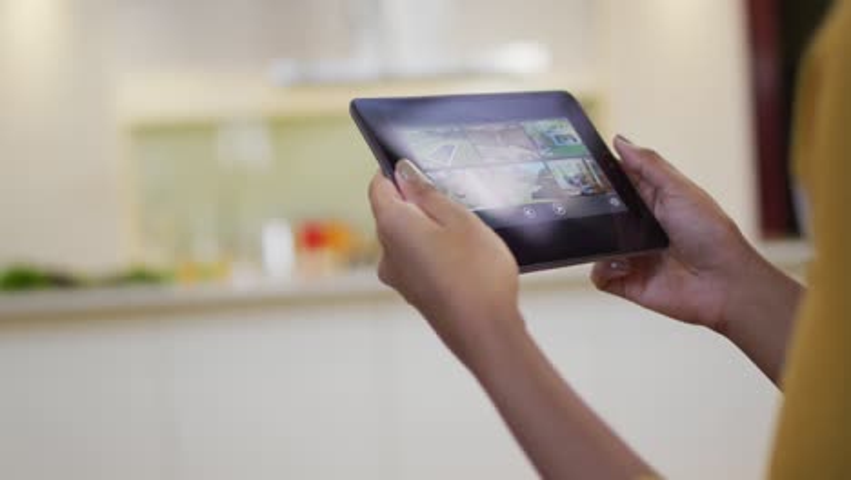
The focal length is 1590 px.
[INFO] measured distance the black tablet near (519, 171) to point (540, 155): 3 centimetres
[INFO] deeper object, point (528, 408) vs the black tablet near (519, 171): the black tablet near (519, 171)
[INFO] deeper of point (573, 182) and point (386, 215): point (573, 182)
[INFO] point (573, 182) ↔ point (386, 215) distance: 18 centimetres
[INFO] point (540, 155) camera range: 99 centimetres
